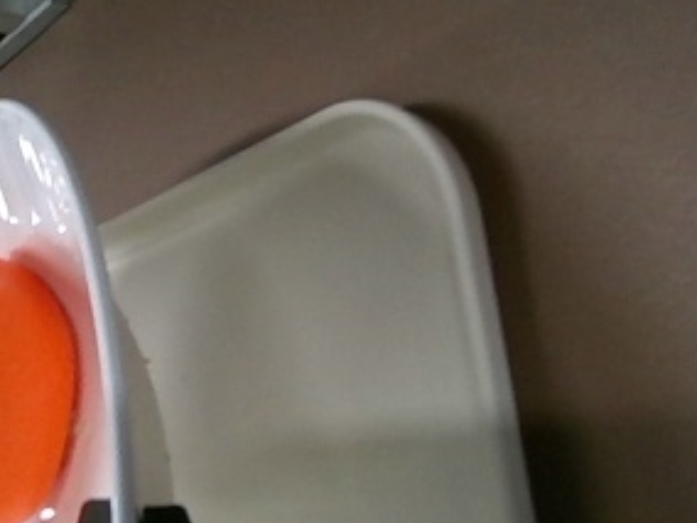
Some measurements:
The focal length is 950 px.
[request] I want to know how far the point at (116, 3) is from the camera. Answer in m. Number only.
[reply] 0.321
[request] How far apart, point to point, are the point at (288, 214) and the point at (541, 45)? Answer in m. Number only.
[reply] 0.081
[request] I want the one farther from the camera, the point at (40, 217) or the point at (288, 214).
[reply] point at (288, 214)
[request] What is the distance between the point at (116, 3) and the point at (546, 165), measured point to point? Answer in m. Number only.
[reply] 0.186
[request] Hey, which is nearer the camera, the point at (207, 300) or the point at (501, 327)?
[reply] point at (501, 327)
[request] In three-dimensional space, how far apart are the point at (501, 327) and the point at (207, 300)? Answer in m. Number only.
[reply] 0.099
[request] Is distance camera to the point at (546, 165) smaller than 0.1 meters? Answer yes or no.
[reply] No
